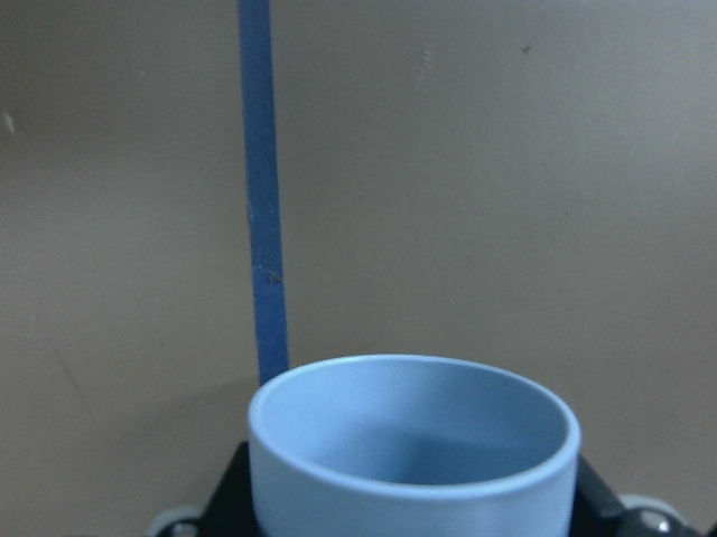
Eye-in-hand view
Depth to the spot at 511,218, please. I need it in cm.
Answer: 18.5 cm
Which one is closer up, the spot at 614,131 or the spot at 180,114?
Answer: the spot at 180,114
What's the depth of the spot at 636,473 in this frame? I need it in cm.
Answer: 19.9 cm
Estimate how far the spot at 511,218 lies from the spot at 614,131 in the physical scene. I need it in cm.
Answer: 5.1 cm
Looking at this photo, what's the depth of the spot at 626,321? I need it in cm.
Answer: 19.5 cm
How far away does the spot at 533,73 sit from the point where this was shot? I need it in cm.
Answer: 18.3 cm
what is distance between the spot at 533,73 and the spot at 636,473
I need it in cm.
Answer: 15.5 cm
